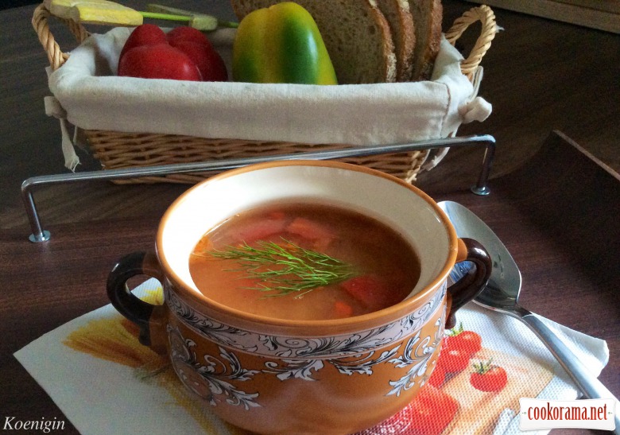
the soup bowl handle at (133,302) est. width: 2.5 cm
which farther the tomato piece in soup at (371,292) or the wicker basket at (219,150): the wicker basket
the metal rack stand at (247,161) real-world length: 28.8 cm
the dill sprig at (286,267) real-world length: 6.2 cm
